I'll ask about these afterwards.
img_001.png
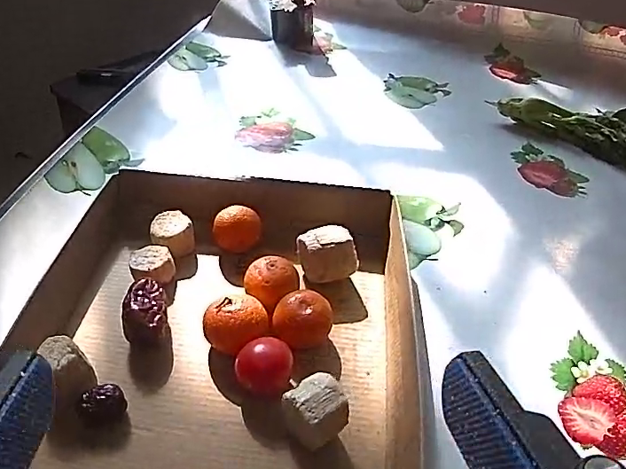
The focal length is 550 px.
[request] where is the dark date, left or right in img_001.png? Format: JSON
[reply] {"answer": "left"}
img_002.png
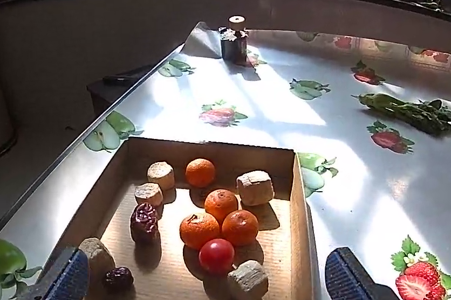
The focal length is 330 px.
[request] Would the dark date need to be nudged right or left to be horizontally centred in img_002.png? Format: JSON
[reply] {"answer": "right"}
